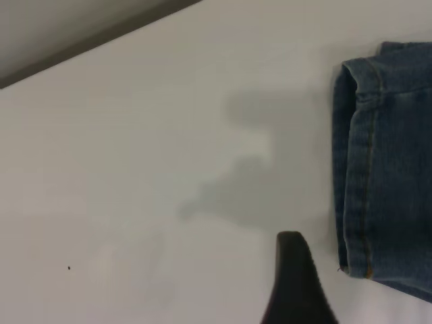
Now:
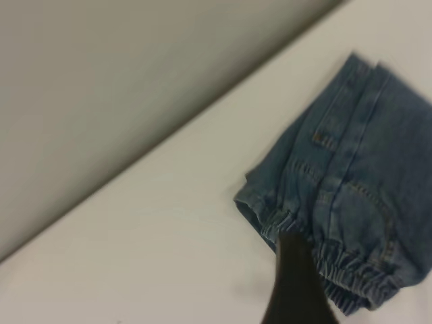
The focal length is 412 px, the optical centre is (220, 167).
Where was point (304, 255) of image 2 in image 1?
on the gripper
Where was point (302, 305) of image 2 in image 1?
on the gripper
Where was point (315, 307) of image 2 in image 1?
on the gripper
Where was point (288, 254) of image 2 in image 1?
on the gripper
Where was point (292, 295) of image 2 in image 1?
on the gripper
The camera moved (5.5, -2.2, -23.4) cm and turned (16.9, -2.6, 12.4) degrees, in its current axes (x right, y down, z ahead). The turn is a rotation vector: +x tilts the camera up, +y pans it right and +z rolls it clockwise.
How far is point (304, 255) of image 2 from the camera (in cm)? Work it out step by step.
In image 1: it moves with the camera, so can't triangulate
Estimated depth ~ 11.0 cm
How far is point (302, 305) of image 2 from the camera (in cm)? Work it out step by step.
In image 1: it moves with the camera, so can't triangulate
Estimated depth ~ 8.7 cm
